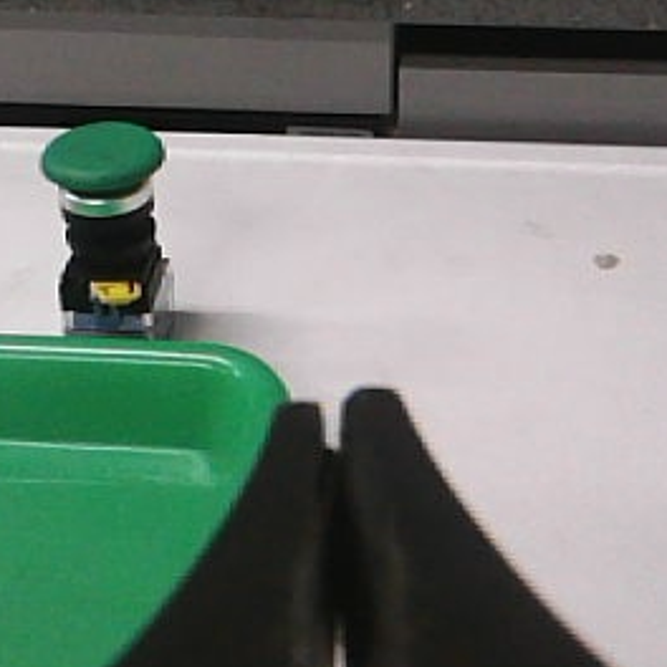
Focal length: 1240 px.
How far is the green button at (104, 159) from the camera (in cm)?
37.9
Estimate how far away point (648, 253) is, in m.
0.47
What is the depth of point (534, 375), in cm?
40.8
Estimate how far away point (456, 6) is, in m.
0.51
